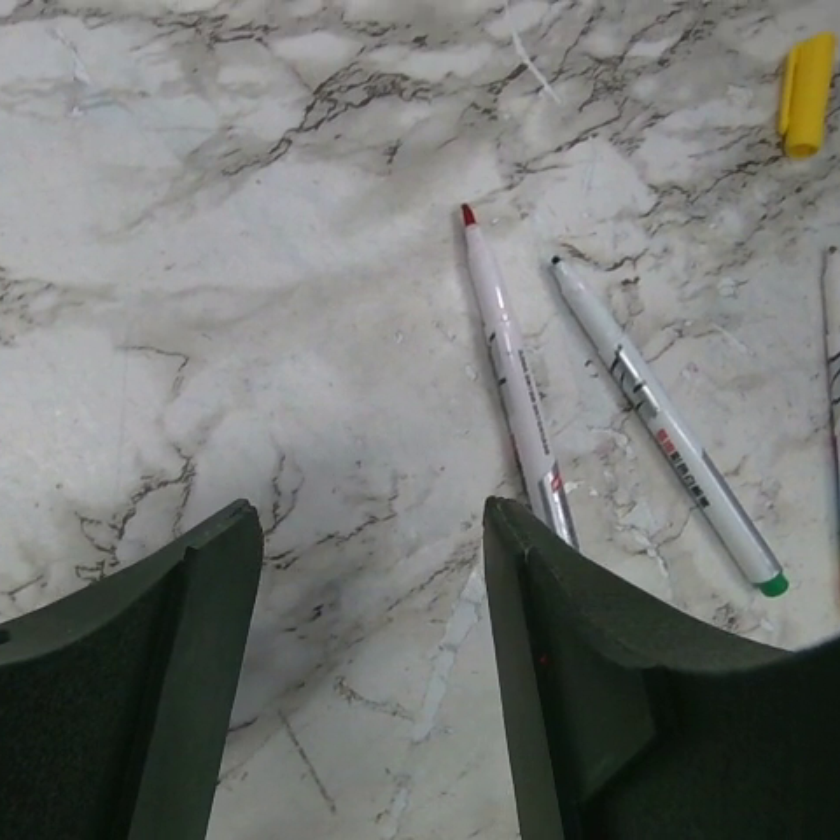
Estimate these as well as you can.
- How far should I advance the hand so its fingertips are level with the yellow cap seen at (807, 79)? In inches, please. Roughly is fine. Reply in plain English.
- The gripper's remaining advance to be level with the yellow cap seen at (807, 79) is 6 inches.
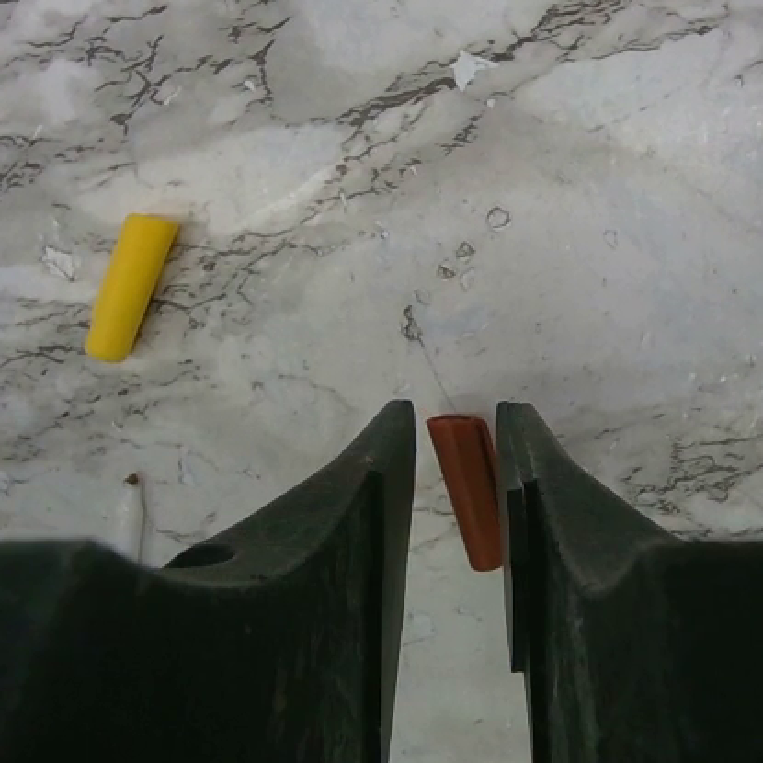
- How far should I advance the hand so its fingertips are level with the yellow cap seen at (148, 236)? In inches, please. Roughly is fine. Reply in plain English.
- The gripper's remaining advance to be level with the yellow cap seen at (148, 236) is 2 inches.
